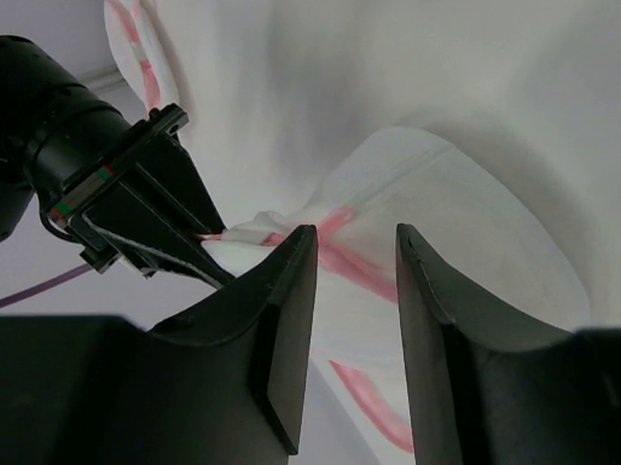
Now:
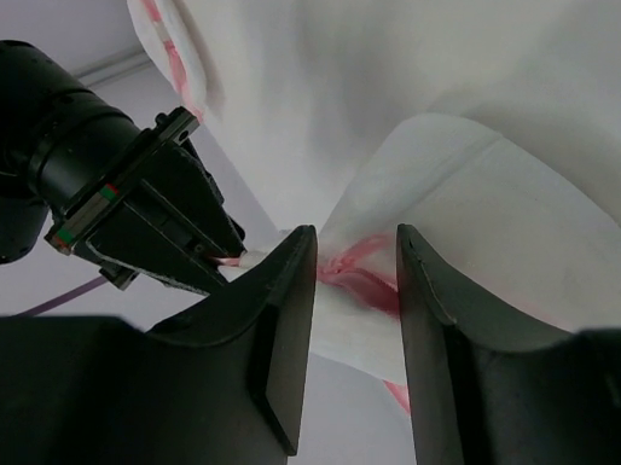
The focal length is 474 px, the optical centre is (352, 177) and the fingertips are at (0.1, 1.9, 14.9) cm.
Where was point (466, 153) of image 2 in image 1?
[422, 158]
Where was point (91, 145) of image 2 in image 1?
[85, 134]
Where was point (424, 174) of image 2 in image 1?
[387, 176]
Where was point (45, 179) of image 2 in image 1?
[40, 163]
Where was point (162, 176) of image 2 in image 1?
[154, 162]
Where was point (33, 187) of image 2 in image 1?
[26, 170]
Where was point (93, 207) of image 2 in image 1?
[90, 184]
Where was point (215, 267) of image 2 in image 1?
[199, 242]
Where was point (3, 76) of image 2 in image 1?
[5, 68]
